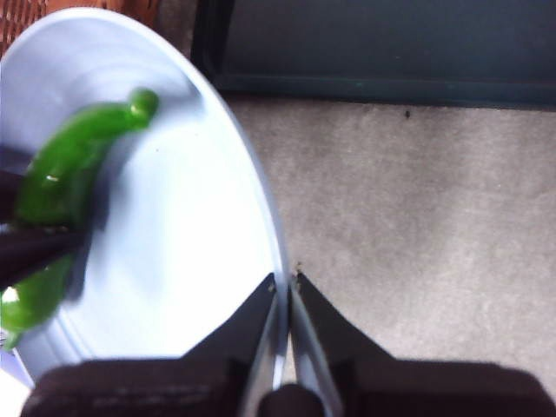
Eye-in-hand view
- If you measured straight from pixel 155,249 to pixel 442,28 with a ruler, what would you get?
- Around 18.5 cm.
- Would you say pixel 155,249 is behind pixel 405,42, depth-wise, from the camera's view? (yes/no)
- No
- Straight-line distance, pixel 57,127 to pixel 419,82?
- Best guess: 18.3 cm.
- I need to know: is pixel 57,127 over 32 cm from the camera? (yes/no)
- No
